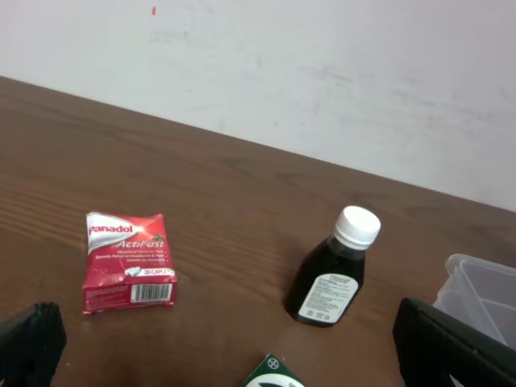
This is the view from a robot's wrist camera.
fingertip-to-white cap at x=358, y=225 lateral offset:
10.1 centimeters to the right
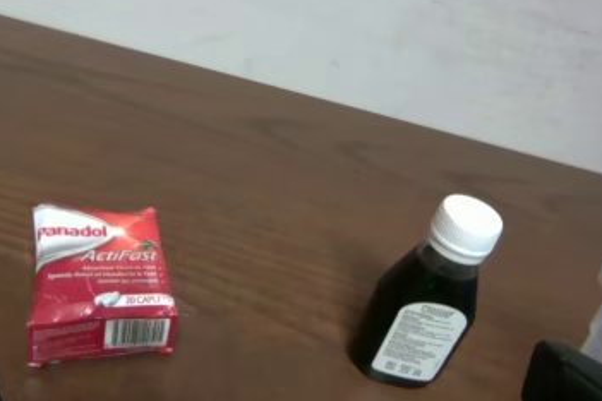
fingertip-to-bottle at x=421, y=311 lateral offset:
8.6 centimeters to the right
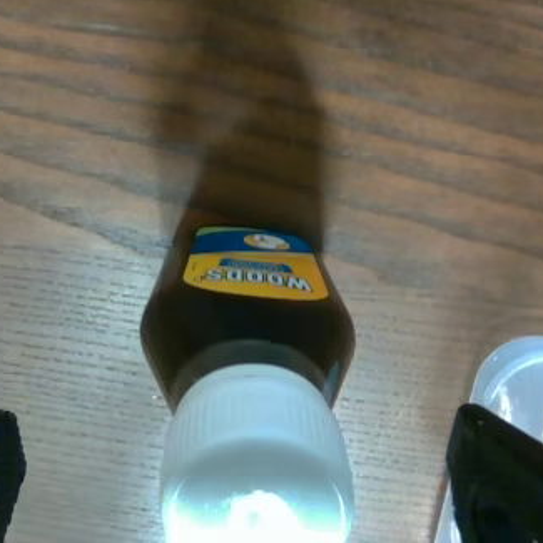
fingertip-to-white cap at x=256, y=468 lateral offset:
0.6 centimeters to the right
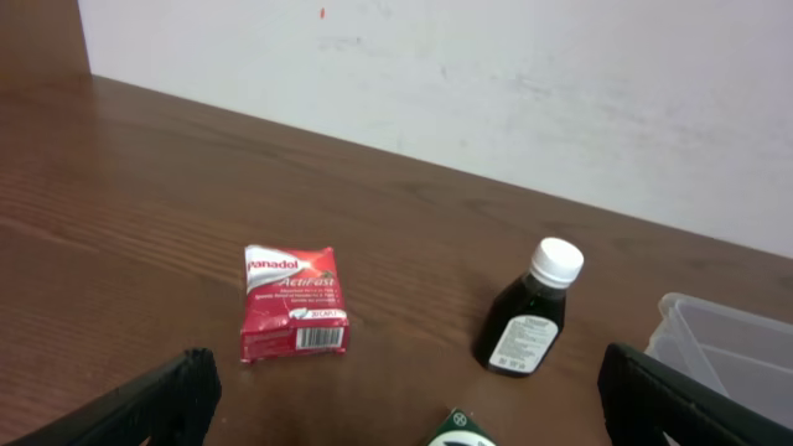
fingertip-to-bottle at x=524, y=322 lateral offset:
8.6 centimeters to the right
